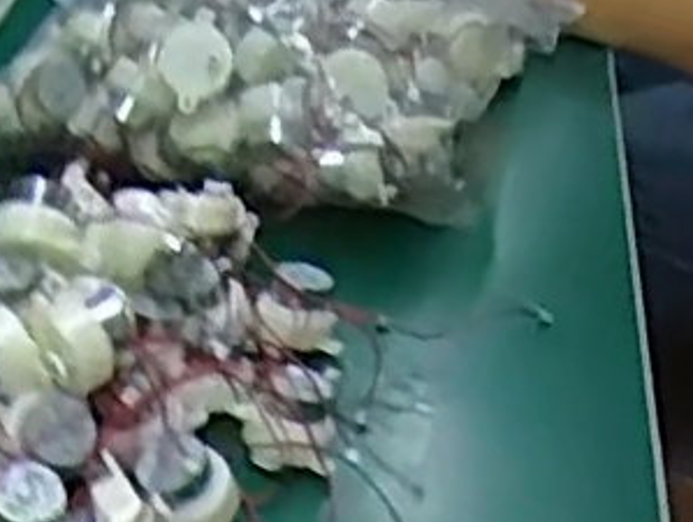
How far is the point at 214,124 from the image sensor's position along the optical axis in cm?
60.3

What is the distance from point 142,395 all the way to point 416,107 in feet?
0.647

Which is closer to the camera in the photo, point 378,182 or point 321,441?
point 321,441

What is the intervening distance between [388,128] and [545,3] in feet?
0.619

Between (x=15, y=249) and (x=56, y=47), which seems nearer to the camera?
(x=15, y=249)

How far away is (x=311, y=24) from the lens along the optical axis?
0.599 metres

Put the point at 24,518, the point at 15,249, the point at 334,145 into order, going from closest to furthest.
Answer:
1. the point at 24,518
2. the point at 15,249
3. the point at 334,145

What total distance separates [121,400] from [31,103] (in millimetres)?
195

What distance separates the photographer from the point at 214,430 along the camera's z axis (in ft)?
1.672

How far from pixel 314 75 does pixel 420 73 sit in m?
0.055

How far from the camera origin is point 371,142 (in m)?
0.583

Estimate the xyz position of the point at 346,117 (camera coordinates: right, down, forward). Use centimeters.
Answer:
(0.0, -6.1, 58.5)

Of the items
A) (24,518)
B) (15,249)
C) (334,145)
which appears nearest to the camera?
(24,518)

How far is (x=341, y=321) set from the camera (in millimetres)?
538

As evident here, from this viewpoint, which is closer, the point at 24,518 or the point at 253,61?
the point at 24,518

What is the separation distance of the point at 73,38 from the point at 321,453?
24.7cm

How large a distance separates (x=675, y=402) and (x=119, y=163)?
70.7cm

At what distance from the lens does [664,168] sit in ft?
3.211

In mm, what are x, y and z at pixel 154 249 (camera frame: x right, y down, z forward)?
(-73, -4, 521)

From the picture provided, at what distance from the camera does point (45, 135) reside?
63.2 cm

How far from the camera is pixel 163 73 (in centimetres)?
60.1

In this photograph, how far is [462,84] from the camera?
0.639m

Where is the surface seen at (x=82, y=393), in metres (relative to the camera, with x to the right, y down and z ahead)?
(-0.090, 0.045, 0.471)
